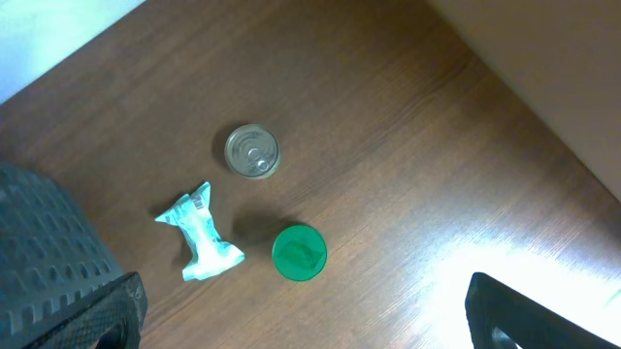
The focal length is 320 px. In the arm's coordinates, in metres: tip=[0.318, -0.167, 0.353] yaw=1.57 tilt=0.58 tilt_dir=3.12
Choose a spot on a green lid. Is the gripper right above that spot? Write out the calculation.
Green lid: at (301, 250)
Where the gripper would land: (304, 239)
Gap right in the image ≈ -0.004 m
Gap up in the image ≈ -0.013 m
Image right, in the arm's axes = (cos(yaw), sin(yaw)) = (cos(1.57), sin(1.57)) = (0.001, 1.000)
Image up, in the arm's axes = (-sin(yaw), cos(yaw)) = (-1.000, 0.001)
Move = gap right × image right + gap up × image up = -0.004 × (0.001, 1.000) + (-0.013) × (-1.000, 0.001) = (0.013, -0.004) m
Target = tip + move = (0.318, -0.167) + (0.013, -0.004) = (0.331, -0.171) m
Length of the move = √(0.013² + (-0.004)²) = 0.014 m
Lined up (within 0.02 m)? 0.014 < 0.02, so yes
